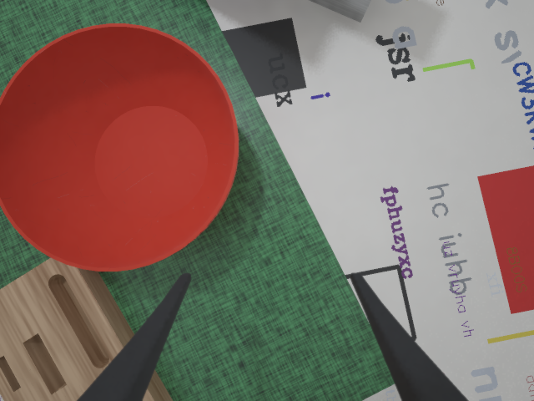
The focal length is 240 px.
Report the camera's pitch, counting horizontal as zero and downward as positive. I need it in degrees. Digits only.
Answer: 87
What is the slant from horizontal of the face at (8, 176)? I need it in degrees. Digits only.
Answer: 80
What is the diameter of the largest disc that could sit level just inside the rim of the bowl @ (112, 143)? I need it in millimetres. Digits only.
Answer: 154
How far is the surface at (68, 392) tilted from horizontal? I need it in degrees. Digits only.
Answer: 0
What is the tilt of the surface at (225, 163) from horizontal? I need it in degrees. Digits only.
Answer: 55
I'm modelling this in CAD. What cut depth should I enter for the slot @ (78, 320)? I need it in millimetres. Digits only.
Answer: 12
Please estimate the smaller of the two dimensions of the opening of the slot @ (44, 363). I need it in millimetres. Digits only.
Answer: 13
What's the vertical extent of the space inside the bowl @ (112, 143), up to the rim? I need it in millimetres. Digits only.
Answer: 50
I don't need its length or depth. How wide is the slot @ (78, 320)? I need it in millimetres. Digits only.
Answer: 14
